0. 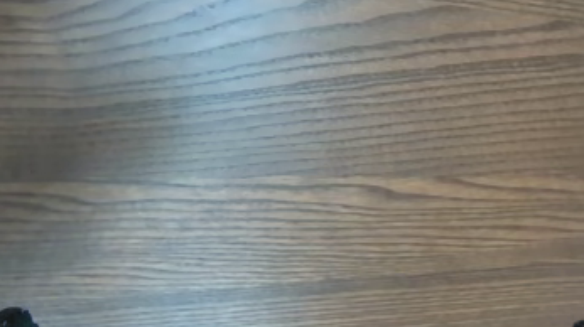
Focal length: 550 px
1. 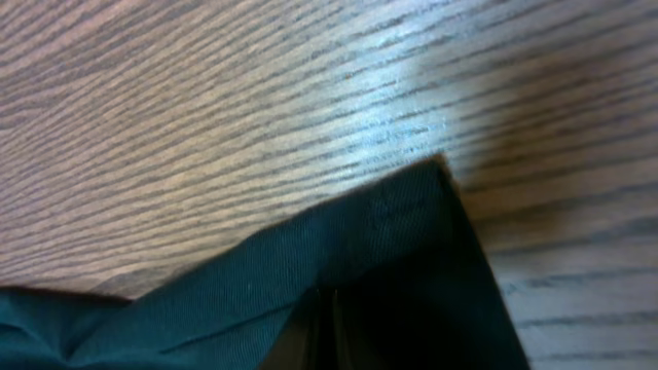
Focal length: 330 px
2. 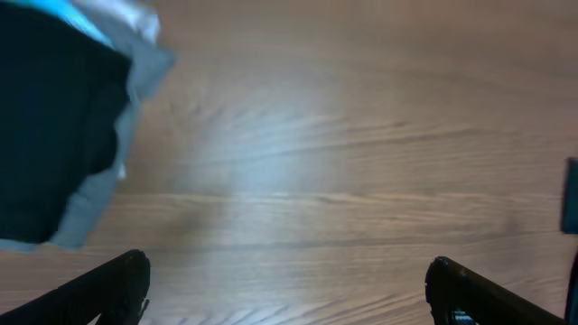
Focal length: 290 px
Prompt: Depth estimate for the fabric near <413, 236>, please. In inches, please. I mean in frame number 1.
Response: 3.7 inches

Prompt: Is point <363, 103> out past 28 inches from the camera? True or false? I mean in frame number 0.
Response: false

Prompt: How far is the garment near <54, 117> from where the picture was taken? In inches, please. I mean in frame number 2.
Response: 9.8 inches

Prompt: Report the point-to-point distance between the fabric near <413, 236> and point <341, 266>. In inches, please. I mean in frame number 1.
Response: 1.0 inches

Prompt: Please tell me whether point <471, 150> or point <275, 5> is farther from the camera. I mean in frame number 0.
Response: point <471, 150>

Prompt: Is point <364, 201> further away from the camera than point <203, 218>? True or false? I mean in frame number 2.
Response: true

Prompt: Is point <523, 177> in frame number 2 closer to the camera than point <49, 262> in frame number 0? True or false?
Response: false

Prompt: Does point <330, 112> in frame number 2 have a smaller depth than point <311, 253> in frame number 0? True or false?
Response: false

